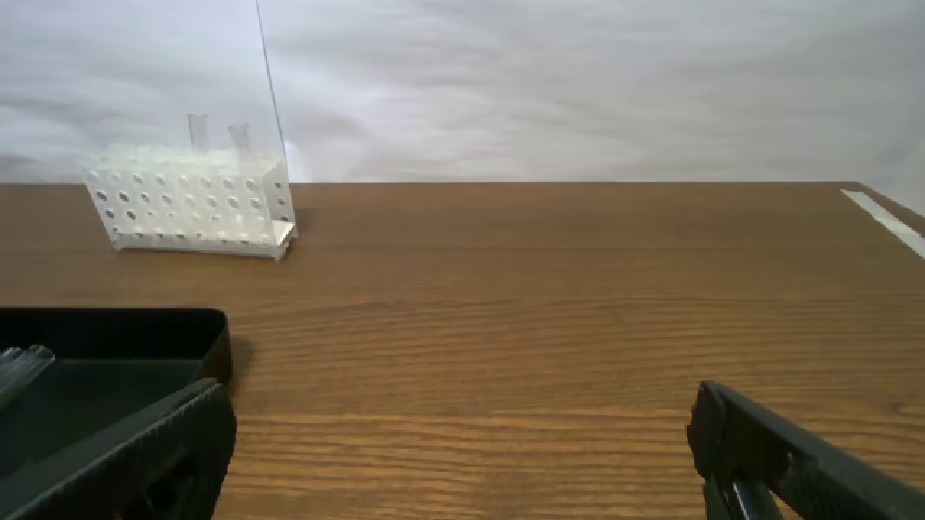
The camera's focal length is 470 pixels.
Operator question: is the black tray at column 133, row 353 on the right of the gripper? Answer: no
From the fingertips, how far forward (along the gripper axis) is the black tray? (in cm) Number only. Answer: 16.2
